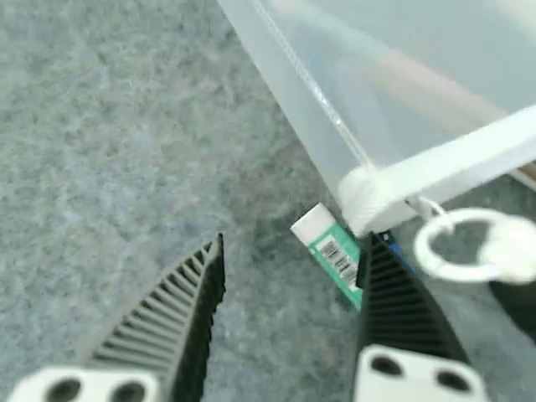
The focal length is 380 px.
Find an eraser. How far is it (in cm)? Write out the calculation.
Pixel: (327, 247)
Edges: (323, 268), (355, 241)
Size in the image = sqrt((355 - 323)**2 + (268 - 241)**2) = 42 px
Actual size ~ 2.0 cm
Depth = focal length * actual size / size in the image = 380 * 2.0 / 42 = 18.1 cm
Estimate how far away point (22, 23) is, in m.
0.202
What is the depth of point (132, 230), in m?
0.186
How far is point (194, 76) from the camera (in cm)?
20.2
